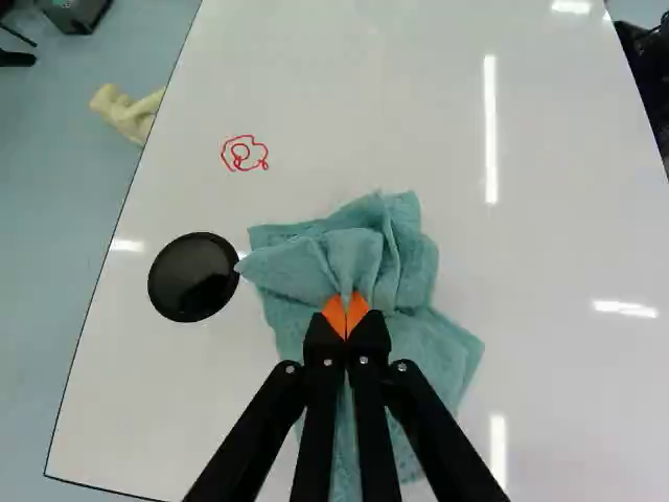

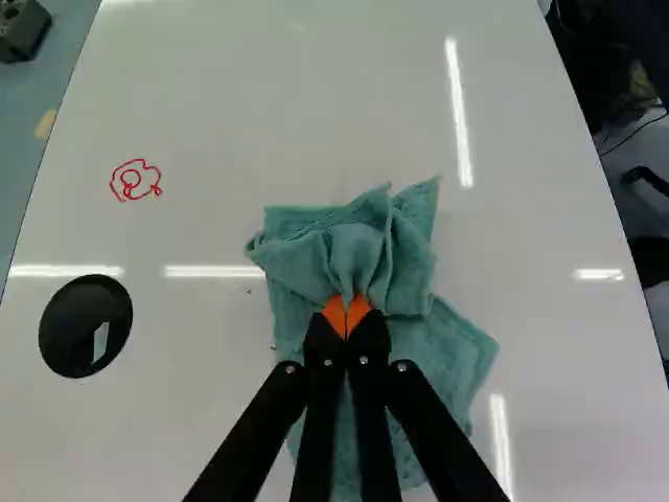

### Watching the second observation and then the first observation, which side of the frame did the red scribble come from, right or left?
Left.

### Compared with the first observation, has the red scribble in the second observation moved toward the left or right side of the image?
Left.

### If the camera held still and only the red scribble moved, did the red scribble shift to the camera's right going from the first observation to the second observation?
No.

